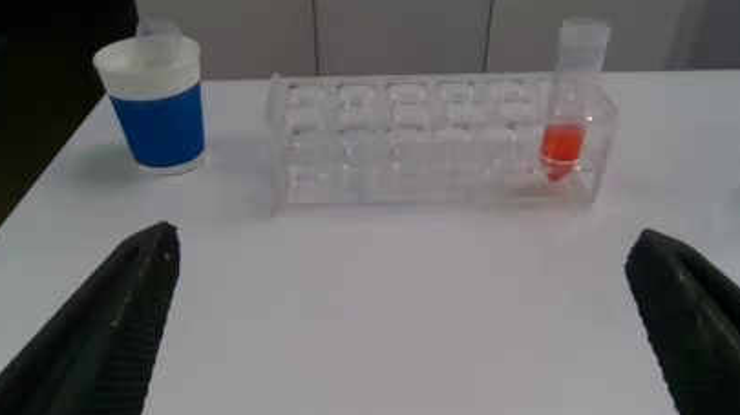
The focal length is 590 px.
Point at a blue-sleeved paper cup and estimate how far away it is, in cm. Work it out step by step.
Location: (152, 92)
Opposite edges: (115, 108), (199, 103)
Span in the image = sqrt((199 - 115)^2 + (108 - 103)^2) = 84 px
True span ≈ 6.2 cm
Depth = focal length * true span / span in the image = 590 * 6.2 / 84 = 43.5 cm
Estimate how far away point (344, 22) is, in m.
1.348
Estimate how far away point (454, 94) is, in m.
0.426
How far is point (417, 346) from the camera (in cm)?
33.3
